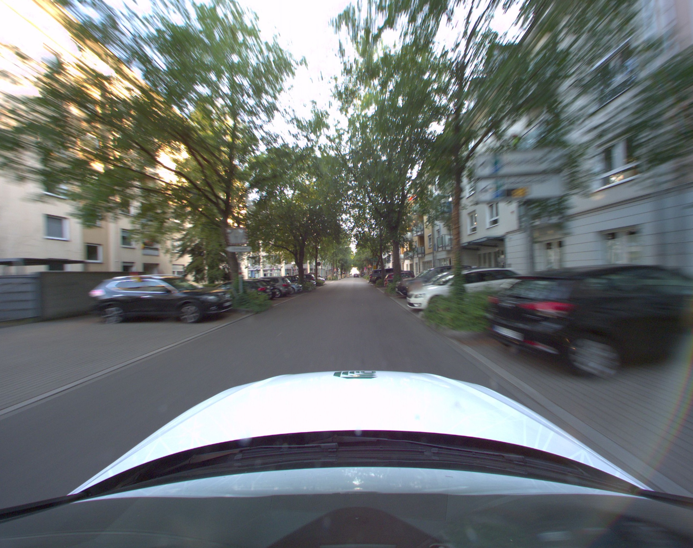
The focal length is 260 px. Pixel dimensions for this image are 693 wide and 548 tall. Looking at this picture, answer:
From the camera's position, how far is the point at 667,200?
7252 mm

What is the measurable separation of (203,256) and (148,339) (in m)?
18.3

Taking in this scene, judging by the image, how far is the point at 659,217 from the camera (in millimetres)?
7393

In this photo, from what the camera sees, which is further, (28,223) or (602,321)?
(28,223)

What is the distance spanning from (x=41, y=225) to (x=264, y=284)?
14830 millimetres

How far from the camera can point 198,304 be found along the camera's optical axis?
30.0ft

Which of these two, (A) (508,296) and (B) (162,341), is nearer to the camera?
(A) (508,296)

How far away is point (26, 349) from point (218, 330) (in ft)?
13.0

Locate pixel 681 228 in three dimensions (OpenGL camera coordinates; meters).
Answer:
(8.91, 1.18, -6.99)

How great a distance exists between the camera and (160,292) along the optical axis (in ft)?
29.9

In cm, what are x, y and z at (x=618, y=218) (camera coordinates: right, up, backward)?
(889, 177, -864)

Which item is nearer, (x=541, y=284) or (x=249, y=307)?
(x=541, y=284)

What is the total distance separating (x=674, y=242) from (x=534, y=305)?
6954 millimetres

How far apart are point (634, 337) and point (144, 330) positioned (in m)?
11.2

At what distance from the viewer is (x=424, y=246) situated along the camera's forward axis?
32.8 metres

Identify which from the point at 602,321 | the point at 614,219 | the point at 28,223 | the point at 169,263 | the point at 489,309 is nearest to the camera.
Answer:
the point at 602,321

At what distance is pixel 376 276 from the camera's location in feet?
108

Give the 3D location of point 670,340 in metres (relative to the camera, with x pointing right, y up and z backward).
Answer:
(4.40, -0.93, -3.58)

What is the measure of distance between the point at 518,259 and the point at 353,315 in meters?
10.3

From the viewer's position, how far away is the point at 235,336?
6.87 metres

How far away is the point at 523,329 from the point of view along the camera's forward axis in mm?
4005

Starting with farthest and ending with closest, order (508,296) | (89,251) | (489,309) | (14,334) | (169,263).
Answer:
(169,263) → (89,251) → (14,334) → (489,309) → (508,296)

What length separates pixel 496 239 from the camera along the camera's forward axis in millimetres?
15592
